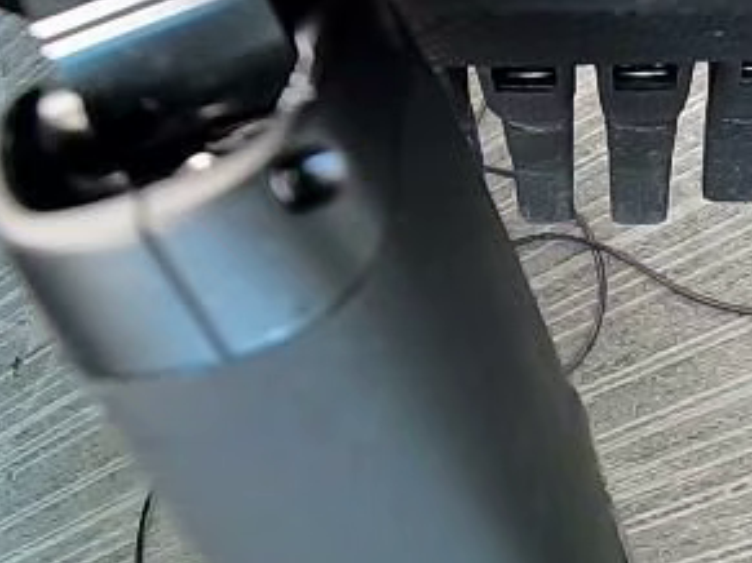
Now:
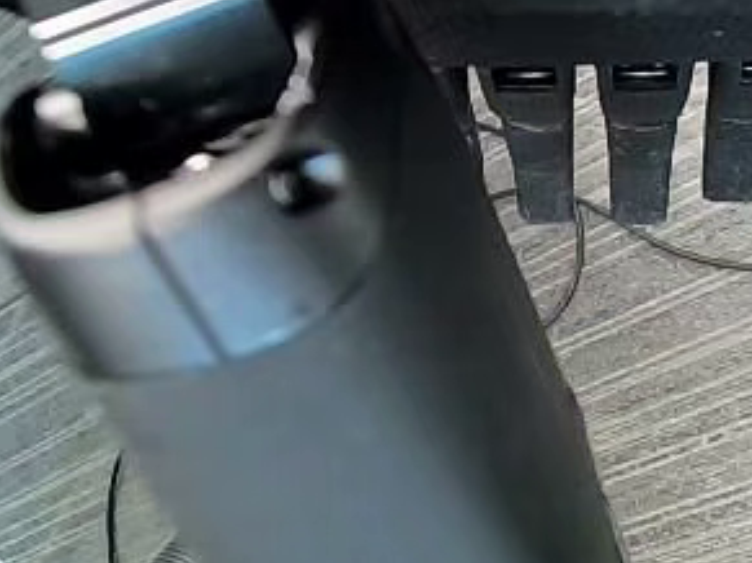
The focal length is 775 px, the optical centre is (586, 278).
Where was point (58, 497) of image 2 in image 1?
[88, 538]
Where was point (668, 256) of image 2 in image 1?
[689, 303]
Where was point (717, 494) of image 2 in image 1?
[741, 546]
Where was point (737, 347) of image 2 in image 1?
out of view
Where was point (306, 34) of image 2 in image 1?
on the gripper
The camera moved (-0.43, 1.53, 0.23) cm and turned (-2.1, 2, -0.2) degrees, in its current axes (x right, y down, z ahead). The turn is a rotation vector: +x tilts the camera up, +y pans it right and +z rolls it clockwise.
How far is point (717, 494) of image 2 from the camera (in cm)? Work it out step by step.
In image 1: (741, 546)
Lens distortion: small
Without the rotation = (741, 546) rotated by (2.1, -2, 0.2) degrees = (711, 513)
Disparity in y = 513 - 494 = 19 px
Pixels from centre = 513 - 278 = 235 px
Depth = (focal length * move down - pixels from centre * move ahead) / disparity = (775 * 1.53 - 235 * 0.23) / 19 = (1185.75 - 54.05) / 19 = 1131.7 / 19 = 59.6 cm
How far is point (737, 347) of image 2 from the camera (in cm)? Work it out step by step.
In image 1: out of view, so can't triangulate
Estimated depth: about 61.0 cm
